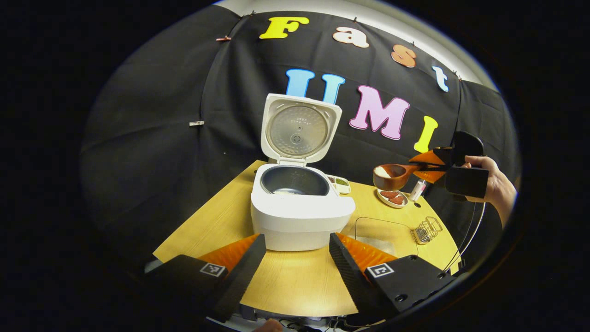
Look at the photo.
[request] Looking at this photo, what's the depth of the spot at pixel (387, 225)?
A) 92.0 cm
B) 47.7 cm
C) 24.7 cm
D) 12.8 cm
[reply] B) 47.7 cm
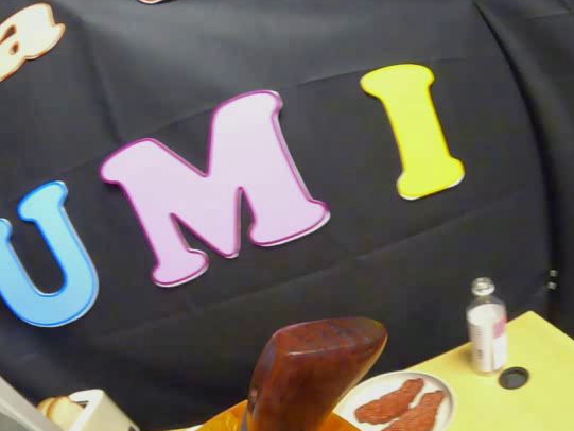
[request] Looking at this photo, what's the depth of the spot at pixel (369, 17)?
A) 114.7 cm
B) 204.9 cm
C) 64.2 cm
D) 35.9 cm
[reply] C) 64.2 cm
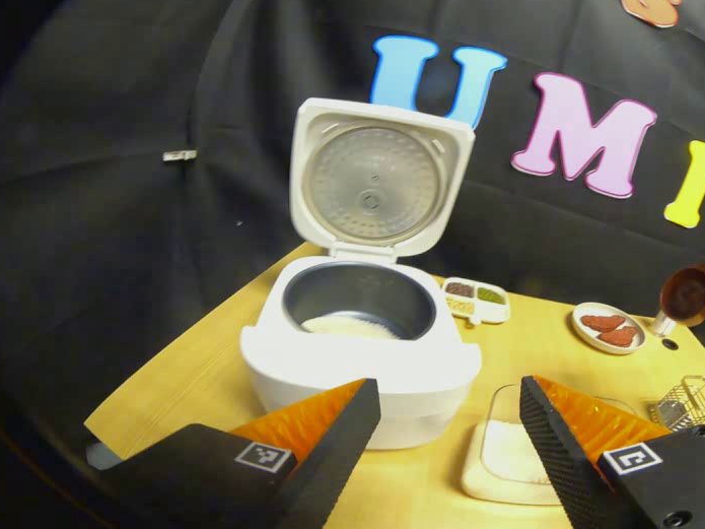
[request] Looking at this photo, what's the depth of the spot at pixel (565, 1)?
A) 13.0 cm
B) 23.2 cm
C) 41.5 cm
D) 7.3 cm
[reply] C) 41.5 cm
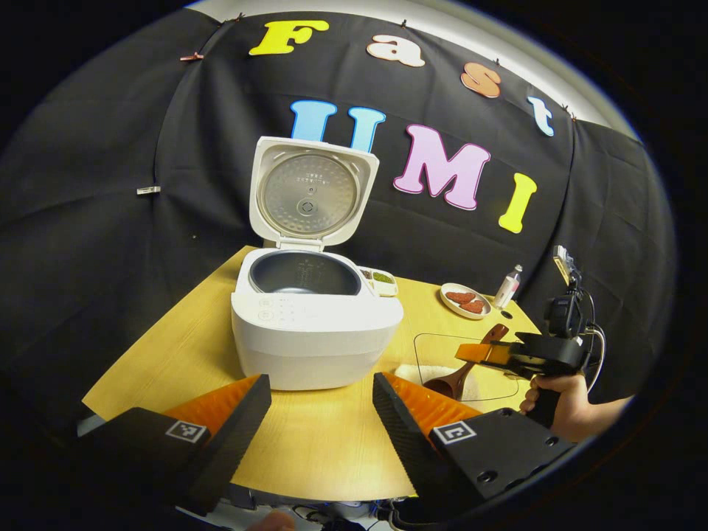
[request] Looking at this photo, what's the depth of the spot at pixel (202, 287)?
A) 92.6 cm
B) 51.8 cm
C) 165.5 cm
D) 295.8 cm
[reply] B) 51.8 cm
